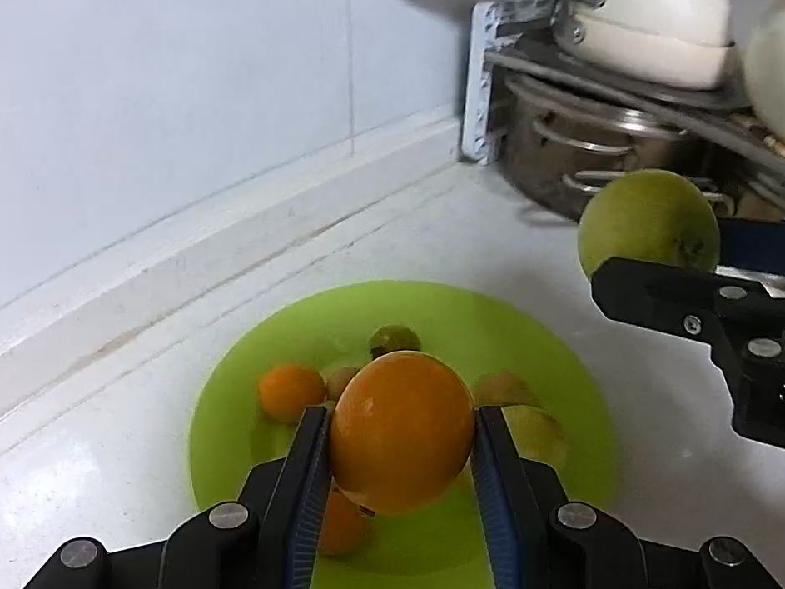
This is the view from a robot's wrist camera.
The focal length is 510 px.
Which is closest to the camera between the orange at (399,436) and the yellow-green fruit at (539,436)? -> The orange is closer to the camera.
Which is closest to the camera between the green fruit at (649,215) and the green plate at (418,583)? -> The green fruit is closer to the camera.
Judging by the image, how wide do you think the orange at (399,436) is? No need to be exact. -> Close to 3 cm.
